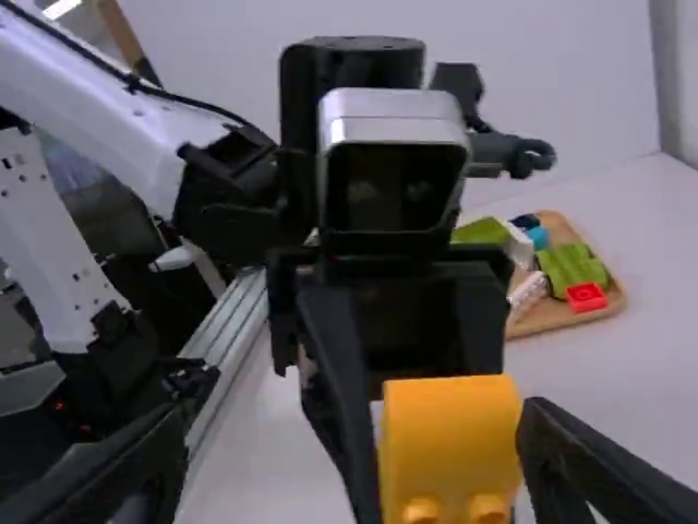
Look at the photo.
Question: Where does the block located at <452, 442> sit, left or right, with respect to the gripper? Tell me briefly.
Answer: right

